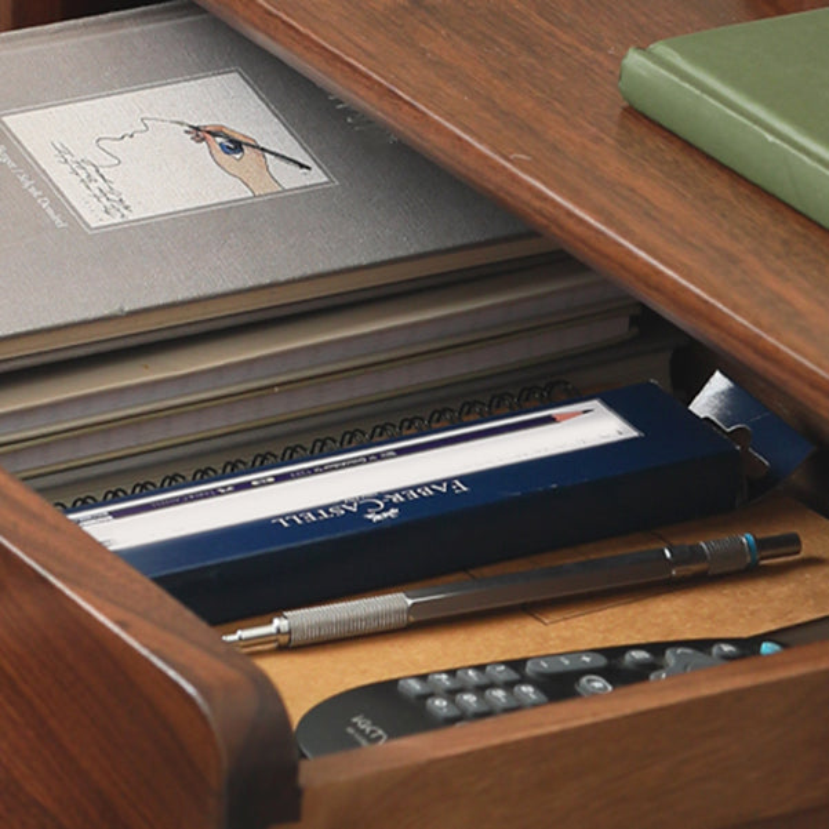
**How far away does the mechanical pencil near (512, 591) sit from the point where this was shot? Answer in centimeters. Number only.**
68.4

**How far from the camera would you say the blue pencil box near (426, 505) is? Answer in centimeters. Number only.**
69.4

**Give me the direct distance from the remote control button near (564, 664) to the black spiral binding near (349, 437). Answer in centimeters. Number only.**
14.6

**Looking at this photo, what's the depth of the remote control button near (564, 664)? Answer in centimeters. Number only.**
64.6

